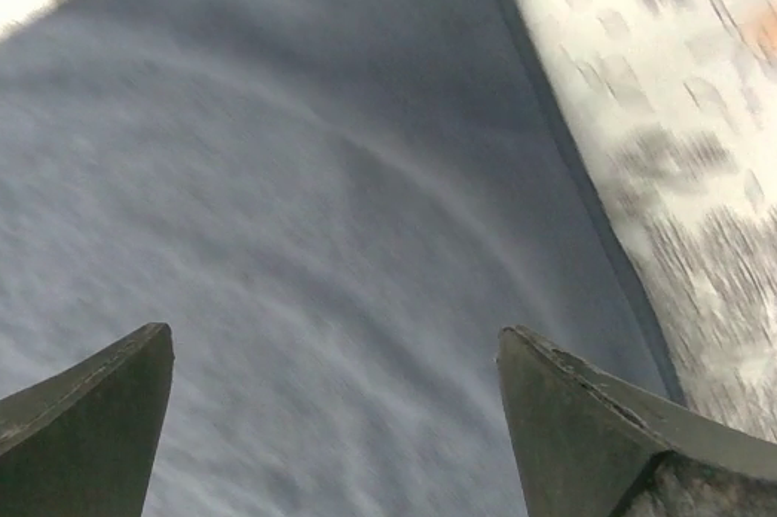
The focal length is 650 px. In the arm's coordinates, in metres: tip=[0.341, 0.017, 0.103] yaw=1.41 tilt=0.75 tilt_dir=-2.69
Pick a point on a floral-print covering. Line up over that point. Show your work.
Floral-print covering: at (740, 18)
Where the gripper would land: (464, 238)
Error right in the picture ~ 0.074 m
Error up in the picture ~ 0.073 m
Picture right, in the arm's axes = (cos(yaw), sin(yaw)) = (cos(1.41), sin(1.41)) = (0.160, 0.987)
Picture up, in the arm's axes = (-sin(yaw), cos(yaw)) = (-0.987, 0.160)
Move = error right * picture right + error up * picture up = 0.074 * (0.160, 0.987) + 0.073 * (-0.987, 0.160) = (-0.060, 0.085) m
Goal = tip + move = (0.341, 0.017) + (-0.060, 0.085) = (0.281, 0.102) m
Length of the move = sqrt((-0.060)**2 + 0.085**2) = 0.104 m
Lined up before moving (within 0.02 m)? 0.104 >= 0.02, so no
